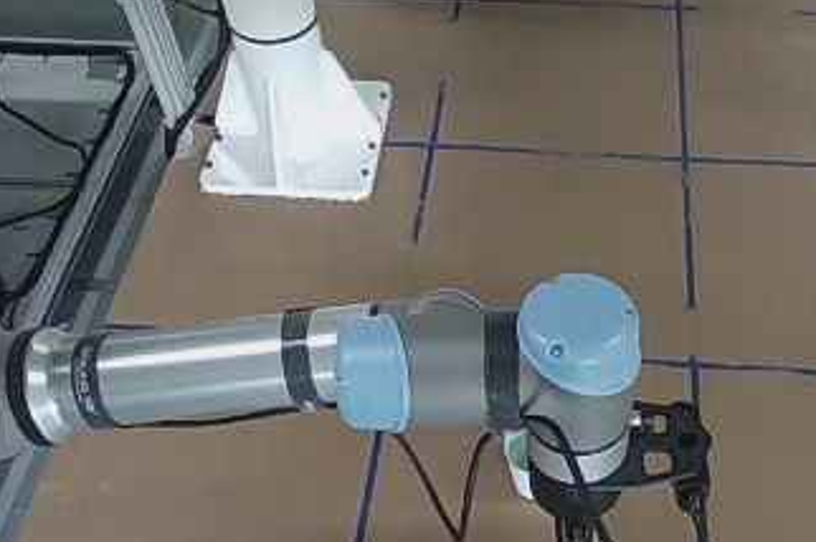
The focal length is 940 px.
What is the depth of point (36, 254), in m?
2.31
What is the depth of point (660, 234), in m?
1.37
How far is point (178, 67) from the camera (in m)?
1.39
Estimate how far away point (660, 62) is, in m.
1.61
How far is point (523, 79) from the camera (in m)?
1.58
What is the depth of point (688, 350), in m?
1.25
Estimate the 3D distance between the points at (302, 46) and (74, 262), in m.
1.35
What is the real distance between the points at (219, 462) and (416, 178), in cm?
54.5
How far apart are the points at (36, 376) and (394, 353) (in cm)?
31.5
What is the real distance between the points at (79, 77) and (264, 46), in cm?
176.4
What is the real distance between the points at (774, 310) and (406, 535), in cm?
59.5
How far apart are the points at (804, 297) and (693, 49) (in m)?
0.57
